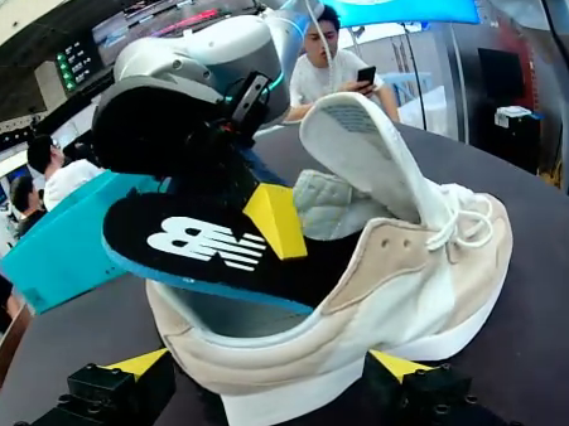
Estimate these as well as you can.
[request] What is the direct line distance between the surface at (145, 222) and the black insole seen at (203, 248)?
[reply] About 2.8 cm.
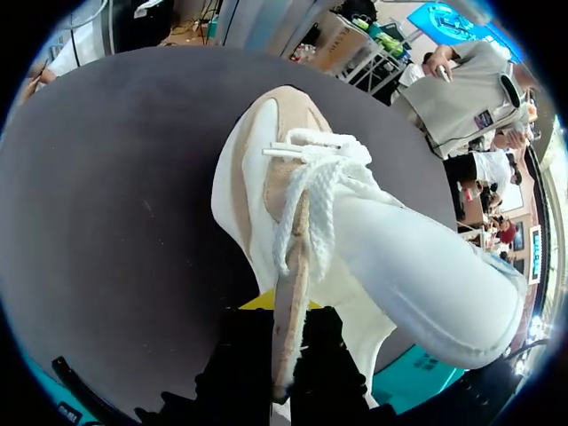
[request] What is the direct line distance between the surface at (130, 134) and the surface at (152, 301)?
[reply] About 20.0 cm.
